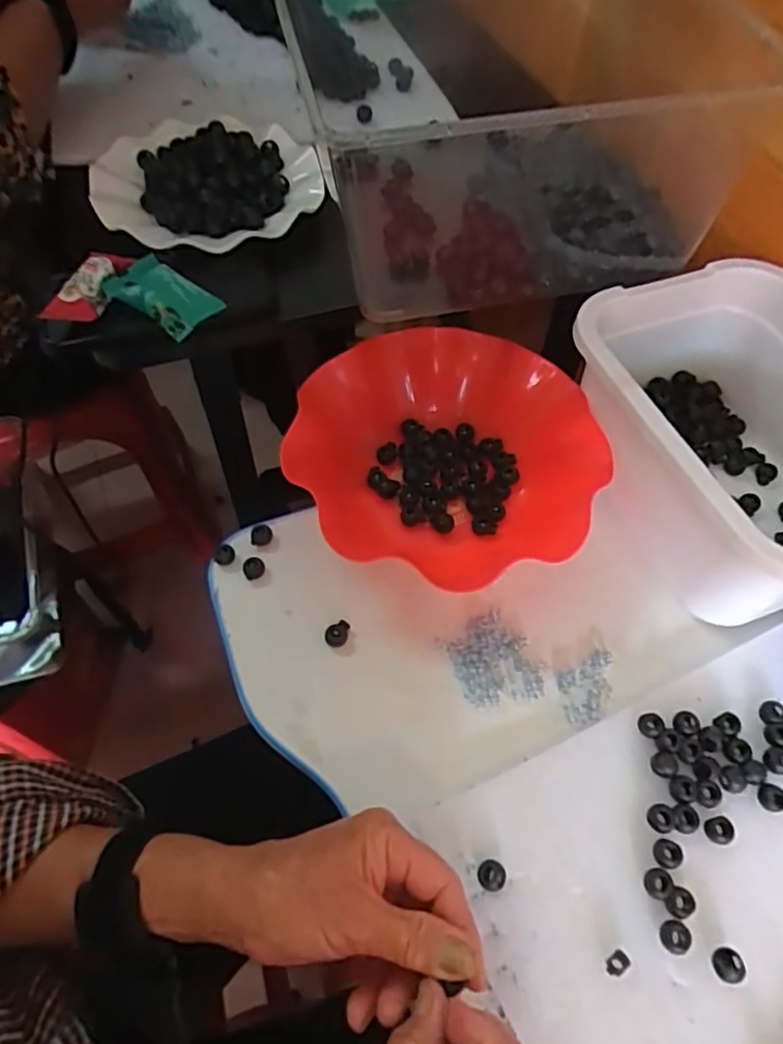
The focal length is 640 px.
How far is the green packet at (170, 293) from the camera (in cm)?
45.3
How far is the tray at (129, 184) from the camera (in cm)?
54.5
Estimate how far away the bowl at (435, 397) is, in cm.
48.8
